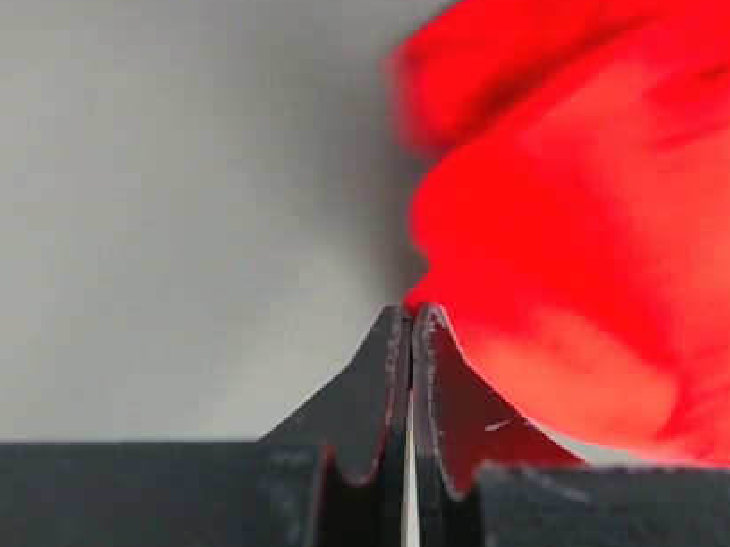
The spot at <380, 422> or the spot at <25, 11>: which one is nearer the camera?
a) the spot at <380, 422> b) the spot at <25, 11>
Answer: a) the spot at <380, 422>
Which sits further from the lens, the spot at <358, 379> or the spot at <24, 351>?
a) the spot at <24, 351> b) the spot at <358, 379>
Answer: a) the spot at <24, 351>
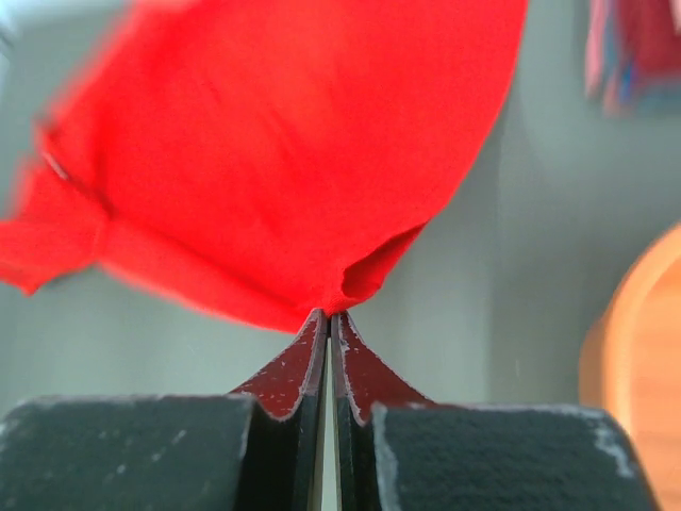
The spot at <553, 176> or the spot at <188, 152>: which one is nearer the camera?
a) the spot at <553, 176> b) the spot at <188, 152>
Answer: a) the spot at <553, 176>
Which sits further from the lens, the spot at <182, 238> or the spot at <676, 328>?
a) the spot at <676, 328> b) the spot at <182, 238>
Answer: b) the spot at <182, 238>
